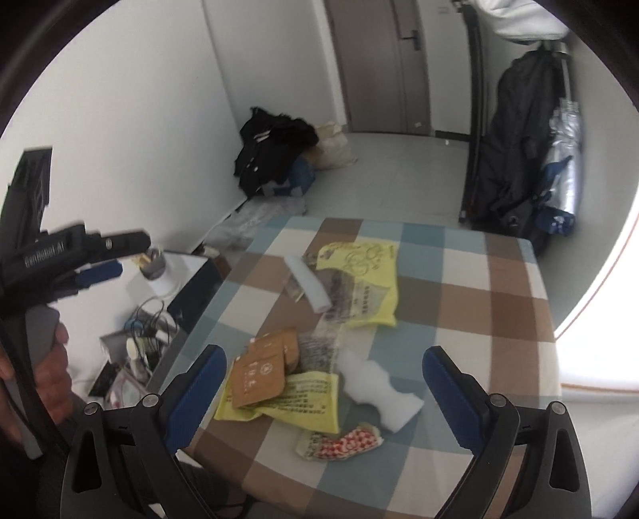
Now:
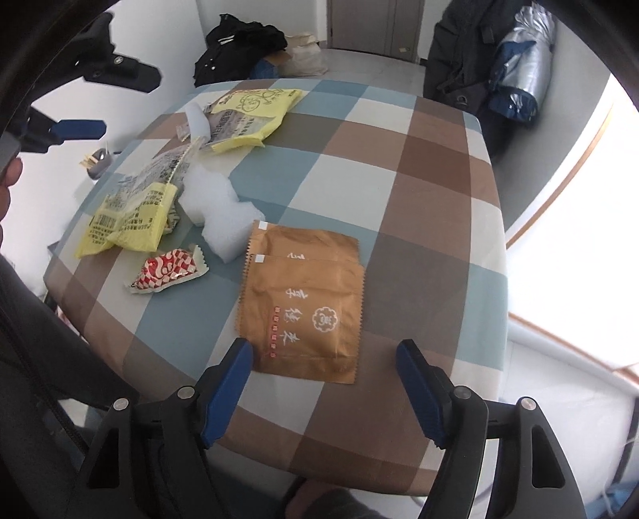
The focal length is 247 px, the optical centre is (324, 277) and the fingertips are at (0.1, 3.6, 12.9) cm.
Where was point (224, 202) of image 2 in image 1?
[389, 393]
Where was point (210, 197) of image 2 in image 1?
[375, 387]
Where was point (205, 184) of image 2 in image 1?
[364, 373]
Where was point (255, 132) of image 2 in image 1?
[379, 308]
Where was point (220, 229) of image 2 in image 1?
[395, 417]
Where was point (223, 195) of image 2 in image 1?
[385, 385]
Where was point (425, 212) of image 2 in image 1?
[512, 367]
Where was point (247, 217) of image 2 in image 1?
[414, 406]
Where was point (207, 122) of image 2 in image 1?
[320, 283]
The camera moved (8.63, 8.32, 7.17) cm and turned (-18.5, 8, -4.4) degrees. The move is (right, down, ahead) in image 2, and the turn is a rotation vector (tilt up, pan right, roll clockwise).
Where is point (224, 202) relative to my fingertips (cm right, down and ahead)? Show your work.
In image 1: (389, 393)
Lens distortion: too large to triangulate
Depth ≈ 14.1 cm
Right of the camera ≈ -6.3 cm
Down from the camera ≈ -4.7 cm
From the fingertips = (right, down, depth) - fingertips = (-6.3, -4.7, 14.1) - (0.1, 3.6, 12.9) = (-6.4, -8.3, 1.2) cm
Between the fingers? no
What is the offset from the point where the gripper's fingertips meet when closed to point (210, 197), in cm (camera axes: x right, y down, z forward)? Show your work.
In image 1: (375, 387)
Lens distortion: too large to triangulate
Depth ≈ 14.4 cm
Right of the camera ≈ -7.5 cm
Down from the camera ≈ -5.3 cm
From the fingertips = (right, down, depth) - fingertips = (-7.5, -5.3, 14.4) - (0.1, 3.6, 12.9) = (-7.6, -8.9, 1.5) cm
Between the fingers? no
